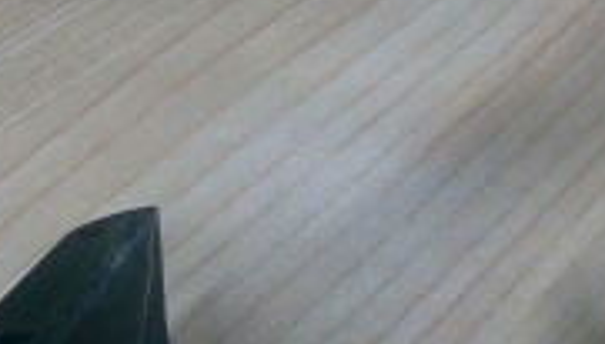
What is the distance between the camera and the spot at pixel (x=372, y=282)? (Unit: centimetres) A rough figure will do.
Around 11 cm.
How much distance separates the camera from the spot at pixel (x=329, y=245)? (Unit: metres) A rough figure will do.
That's 0.11 m.
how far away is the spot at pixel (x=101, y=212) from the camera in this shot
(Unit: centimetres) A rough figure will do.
I'd say 12 cm.
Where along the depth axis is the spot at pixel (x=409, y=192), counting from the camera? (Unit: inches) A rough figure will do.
Around 5 in.
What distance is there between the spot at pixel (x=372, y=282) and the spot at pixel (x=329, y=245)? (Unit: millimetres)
~9 mm
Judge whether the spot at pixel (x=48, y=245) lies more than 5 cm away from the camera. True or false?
True
